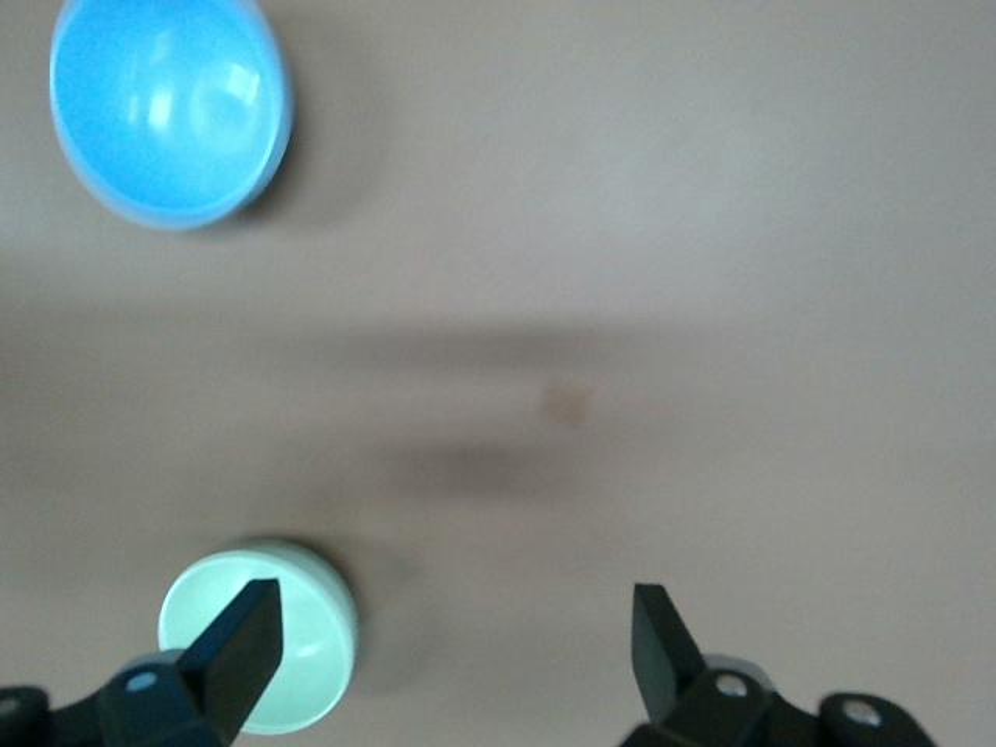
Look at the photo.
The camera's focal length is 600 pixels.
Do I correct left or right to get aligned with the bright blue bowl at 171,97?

The bright blue bowl at 171,97? left.

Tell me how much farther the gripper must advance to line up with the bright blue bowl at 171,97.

21.7 cm along the approach axis.

